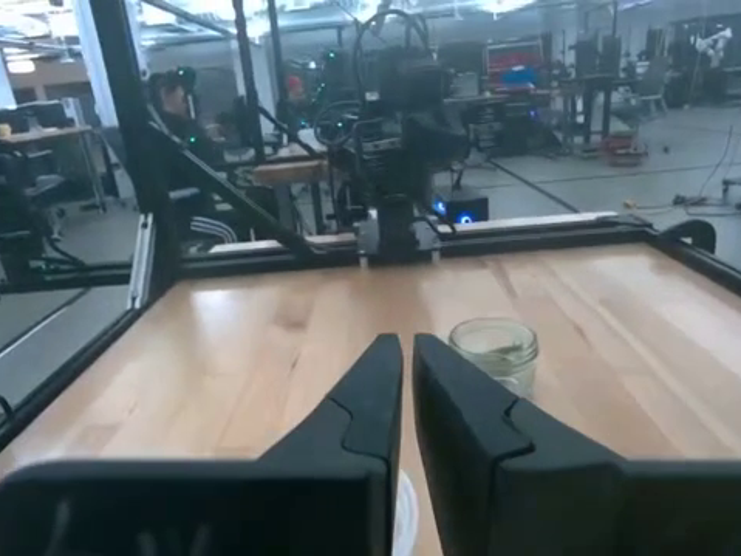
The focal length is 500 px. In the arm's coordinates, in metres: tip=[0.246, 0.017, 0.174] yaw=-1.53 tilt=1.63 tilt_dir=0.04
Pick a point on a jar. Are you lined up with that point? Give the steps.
Jar: at (495, 343)
Where the gripper would land if lowered vertically: below the image
Error right in the image ≈ 0.088 m
Error up in the image ≈ 0.290 m
Image right, in the arm's axes = (cos(yaw), sin(yaw)) = (cos(-1.53), sin(-1.53)) = (0.041, -0.999)
Image up, in the arm's axes = (-sin(yaw), cos(yaw)) = (0.999, 0.041)
Move = error right * image right + error up * image up = 0.088 * (0.041, -0.999) + 0.290 * (0.999, 0.041) = (0.293, -0.076) m
Target = tip + move = (0.246, 0.017) + (0.293, -0.076) = (0.539, -0.059) m
Distance to move = sqrt(0.293^2 + (-0.076)^2) = 0.303 m
Lined up (within 0.02 m)? 0.303 >= 0.02, so no
